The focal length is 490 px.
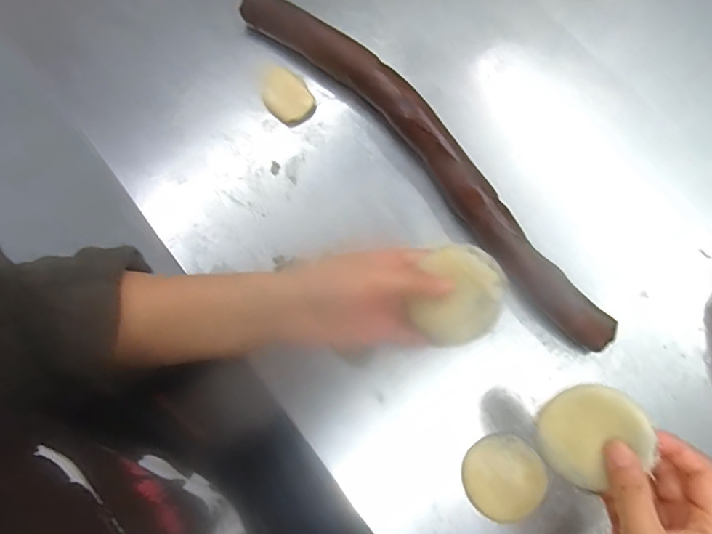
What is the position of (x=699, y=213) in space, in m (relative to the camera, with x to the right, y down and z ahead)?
(0.318, -0.050, 0.449)

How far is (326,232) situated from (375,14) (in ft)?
0.771

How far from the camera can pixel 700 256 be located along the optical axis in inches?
17.05

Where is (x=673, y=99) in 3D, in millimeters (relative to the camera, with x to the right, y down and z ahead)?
(313, -165, 478)

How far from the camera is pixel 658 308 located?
16.65 inches

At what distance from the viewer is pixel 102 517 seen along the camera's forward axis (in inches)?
8.40

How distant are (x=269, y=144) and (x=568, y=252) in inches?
11.36

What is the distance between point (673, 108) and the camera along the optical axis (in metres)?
0.476

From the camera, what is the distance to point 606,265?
433mm

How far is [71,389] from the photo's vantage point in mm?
300

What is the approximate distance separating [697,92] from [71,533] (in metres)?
0.600

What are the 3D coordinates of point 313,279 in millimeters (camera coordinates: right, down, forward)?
(-29, 8, 329)

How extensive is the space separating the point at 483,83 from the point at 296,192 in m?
0.216

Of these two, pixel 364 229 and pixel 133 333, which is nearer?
pixel 133 333

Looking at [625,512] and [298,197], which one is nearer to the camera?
[625,512]

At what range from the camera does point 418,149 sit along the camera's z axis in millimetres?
423

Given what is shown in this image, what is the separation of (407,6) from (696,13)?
0.294 metres

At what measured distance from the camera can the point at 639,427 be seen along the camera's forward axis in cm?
28.5

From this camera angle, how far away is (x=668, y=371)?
41.2 centimetres

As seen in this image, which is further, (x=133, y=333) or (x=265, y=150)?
(x=265, y=150)

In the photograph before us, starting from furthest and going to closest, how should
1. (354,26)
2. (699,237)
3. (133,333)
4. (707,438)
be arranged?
(354,26) > (699,237) > (707,438) > (133,333)

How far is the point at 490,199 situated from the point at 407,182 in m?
0.078

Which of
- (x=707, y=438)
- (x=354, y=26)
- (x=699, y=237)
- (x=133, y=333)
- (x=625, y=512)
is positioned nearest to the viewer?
(x=625, y=512)
